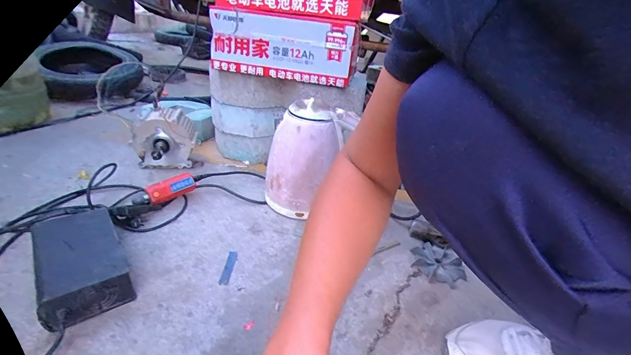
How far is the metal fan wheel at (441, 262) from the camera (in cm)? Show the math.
Edge pixels: (410, 251), (465, 270)
Real size ≈ 10.3 cm
Apparent size = √((465 - 410)² + (270 - 251)²) = 58 px
Focal length ≈ 320 px
Distance from the camera = focal length · real size / apparent size = 320 · 10.3 / 58 = 56.8 cm
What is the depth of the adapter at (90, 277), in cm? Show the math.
Edge pixels: (65, 215), (89, 318)
Real size ≈ 15.2 cm
Apparent size = √((89 - 65)² + (318 - 215)²) = 106 px
Distance from the camera = focal length · real size / apparent size = 320 · 15.2 / 106 = 45.9 cm
